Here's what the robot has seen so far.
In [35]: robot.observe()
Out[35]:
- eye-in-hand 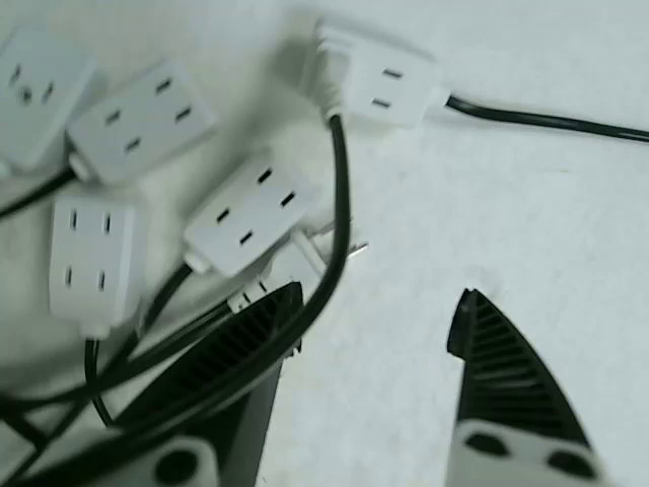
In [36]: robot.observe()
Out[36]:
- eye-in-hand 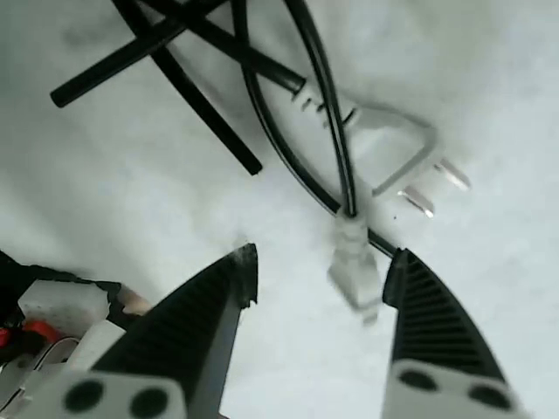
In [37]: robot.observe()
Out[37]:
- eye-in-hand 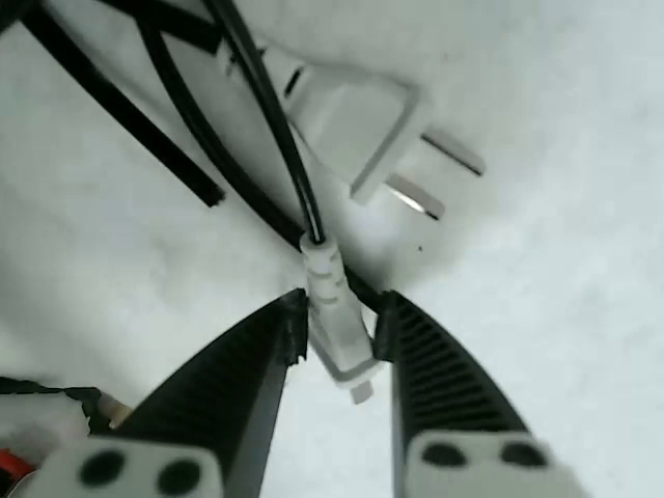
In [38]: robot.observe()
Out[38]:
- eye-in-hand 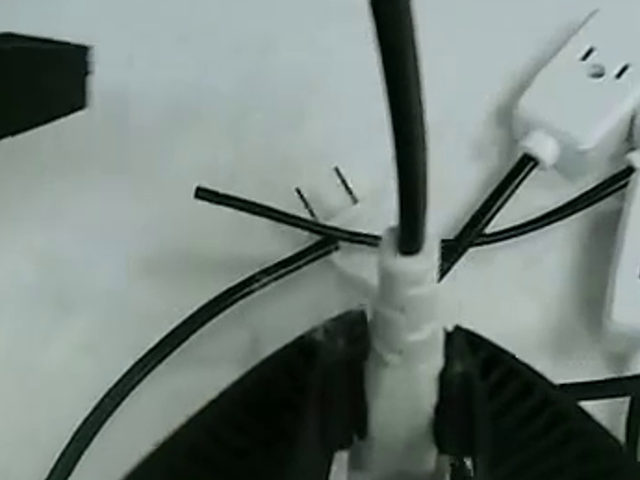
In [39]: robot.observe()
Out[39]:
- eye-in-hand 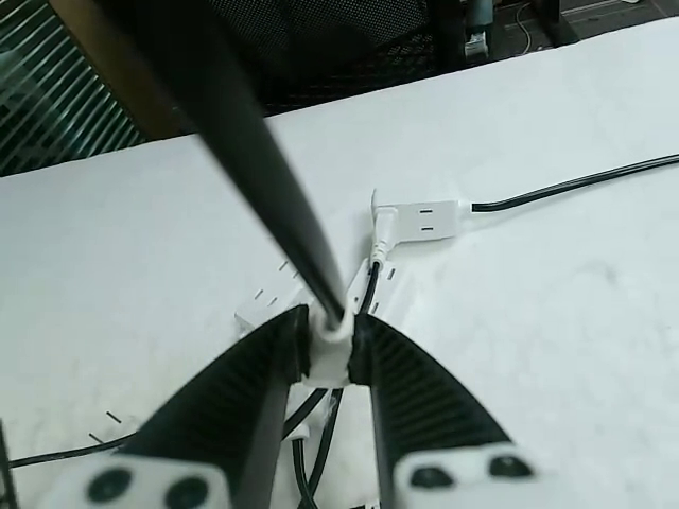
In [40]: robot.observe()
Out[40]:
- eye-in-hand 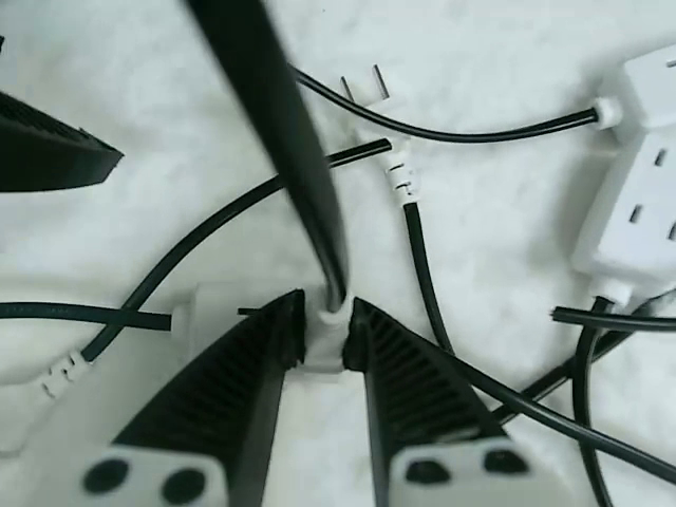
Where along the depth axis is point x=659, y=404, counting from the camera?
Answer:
~0.149 m.
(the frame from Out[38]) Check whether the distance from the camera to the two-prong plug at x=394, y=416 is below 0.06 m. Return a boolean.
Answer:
False
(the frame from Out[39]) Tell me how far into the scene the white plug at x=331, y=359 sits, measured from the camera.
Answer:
~0.130 m.
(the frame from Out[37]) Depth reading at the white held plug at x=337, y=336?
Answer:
~0.122 m.
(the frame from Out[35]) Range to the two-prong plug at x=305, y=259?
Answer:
~0.198 m.
